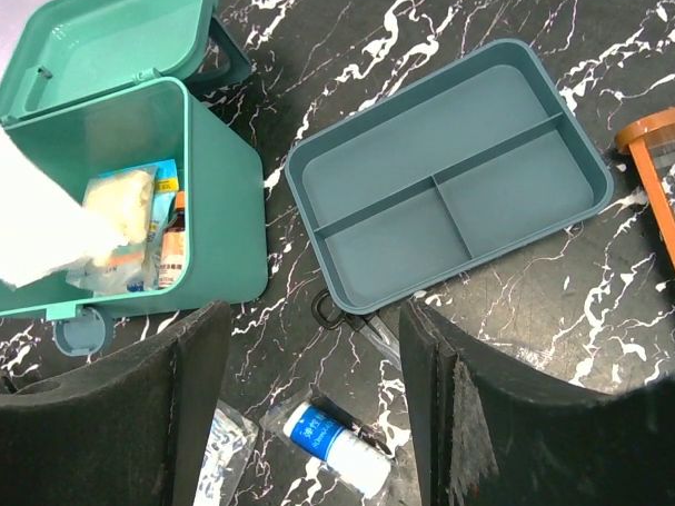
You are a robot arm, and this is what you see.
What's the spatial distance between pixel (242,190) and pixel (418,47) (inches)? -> 8.0 in
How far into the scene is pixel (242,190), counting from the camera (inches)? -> 14.4 in
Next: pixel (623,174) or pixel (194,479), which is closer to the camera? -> pixel (194,479)
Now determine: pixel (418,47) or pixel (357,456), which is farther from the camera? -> pixel (418,47)
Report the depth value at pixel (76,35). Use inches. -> 17.4 in
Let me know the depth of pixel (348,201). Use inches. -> 14.9 in
